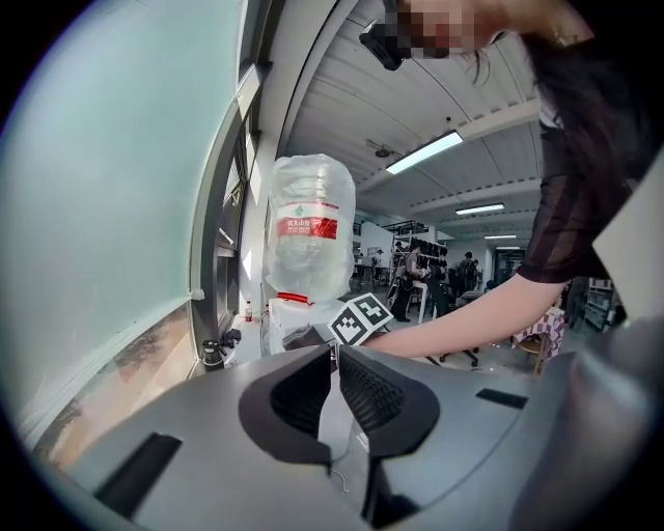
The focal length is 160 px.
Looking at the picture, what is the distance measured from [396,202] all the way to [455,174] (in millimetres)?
1696

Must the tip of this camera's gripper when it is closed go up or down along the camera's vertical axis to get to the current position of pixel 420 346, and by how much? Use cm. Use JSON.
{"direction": "down", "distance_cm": 8.1}

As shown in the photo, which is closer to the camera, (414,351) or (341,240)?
(414,351)

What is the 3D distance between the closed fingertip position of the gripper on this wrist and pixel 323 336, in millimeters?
260

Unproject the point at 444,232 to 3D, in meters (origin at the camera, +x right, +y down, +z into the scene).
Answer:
(3.545, -1.131, 4.394)

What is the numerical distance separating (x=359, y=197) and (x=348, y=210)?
3.665 m

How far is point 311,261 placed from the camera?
0.425 meters

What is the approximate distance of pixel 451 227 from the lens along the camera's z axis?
159.35 inches

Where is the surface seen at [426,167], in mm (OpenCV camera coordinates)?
(1628, -1770, 2252)

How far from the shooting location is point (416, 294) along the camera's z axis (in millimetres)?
3168

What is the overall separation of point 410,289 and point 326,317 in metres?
2.642

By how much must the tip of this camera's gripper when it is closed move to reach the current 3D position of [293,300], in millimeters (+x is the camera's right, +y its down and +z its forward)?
(-127, 41, 333)

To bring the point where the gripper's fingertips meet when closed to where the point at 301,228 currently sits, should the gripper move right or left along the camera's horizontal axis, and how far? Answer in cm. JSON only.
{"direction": "left", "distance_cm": 9.7}

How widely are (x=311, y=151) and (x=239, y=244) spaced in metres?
1.966

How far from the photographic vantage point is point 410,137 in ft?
5.526

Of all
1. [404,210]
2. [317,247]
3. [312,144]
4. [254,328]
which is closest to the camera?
[317,247]

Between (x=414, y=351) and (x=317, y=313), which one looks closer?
(x=414, y=351)

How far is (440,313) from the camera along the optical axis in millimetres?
1584

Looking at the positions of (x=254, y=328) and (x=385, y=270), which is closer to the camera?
(x=254, y=328)

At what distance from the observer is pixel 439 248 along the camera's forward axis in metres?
3.916

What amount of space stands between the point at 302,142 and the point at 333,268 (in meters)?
2.562

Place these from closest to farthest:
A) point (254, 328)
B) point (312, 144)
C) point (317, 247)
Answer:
point (317, 247) → point (254, 328) → point (312, 144)

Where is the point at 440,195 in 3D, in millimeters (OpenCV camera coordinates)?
(2489, -1704, 3089)

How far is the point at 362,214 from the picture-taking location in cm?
437.0

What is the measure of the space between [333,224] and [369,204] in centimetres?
406.1

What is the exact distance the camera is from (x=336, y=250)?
0.452 metres

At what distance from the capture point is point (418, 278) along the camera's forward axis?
2.709 m
